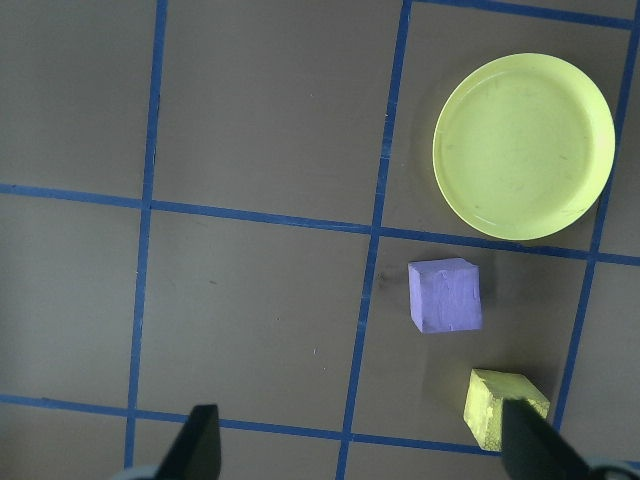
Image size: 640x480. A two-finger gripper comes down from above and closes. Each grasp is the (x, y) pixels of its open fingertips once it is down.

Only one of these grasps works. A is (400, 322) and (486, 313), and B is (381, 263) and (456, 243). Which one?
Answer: A

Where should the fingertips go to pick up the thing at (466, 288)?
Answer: [[429, 253], [454, 332]]

